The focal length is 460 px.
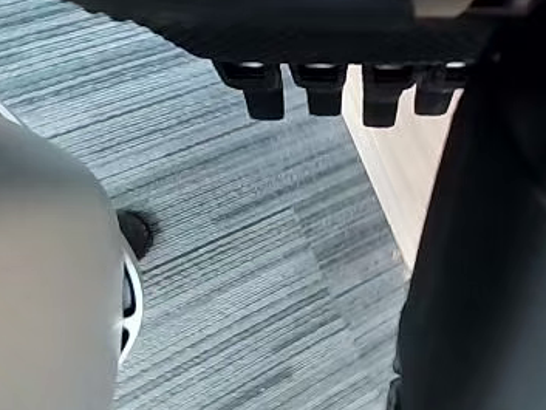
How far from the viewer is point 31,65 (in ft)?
1.873

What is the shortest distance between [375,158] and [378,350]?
0.267m

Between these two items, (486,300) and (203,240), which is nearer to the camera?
(486,300)

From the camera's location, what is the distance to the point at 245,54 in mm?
81

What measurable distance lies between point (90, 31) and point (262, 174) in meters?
0.258

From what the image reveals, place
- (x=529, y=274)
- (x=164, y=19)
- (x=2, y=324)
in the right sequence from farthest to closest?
(x=2, y=324), (x=164, y=19), (x=529, y=274)

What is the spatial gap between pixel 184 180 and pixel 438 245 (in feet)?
1.828

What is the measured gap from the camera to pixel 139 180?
0.587 meters

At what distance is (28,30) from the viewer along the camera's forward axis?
0.572 meters

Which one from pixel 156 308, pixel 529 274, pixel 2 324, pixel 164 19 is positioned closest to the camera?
pixel 529 274

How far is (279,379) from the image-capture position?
0.607 meters

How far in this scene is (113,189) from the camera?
58.1 centimetres

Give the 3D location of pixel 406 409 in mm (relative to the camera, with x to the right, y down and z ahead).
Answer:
(19, 29, 64)

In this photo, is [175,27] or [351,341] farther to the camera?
[351,341]

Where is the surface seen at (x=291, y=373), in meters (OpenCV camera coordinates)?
(0.026, 0.219, 0.609)

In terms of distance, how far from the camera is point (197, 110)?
602mm

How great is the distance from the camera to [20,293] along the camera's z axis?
0.139 m

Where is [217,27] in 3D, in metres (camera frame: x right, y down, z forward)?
(-0.007, -0.025, 0.066)

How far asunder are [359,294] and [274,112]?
50.6 centimetres

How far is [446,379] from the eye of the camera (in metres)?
0.055

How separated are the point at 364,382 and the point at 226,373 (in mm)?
186

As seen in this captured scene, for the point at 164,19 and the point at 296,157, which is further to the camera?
the point at 296,157

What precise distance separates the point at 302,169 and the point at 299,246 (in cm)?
10.4
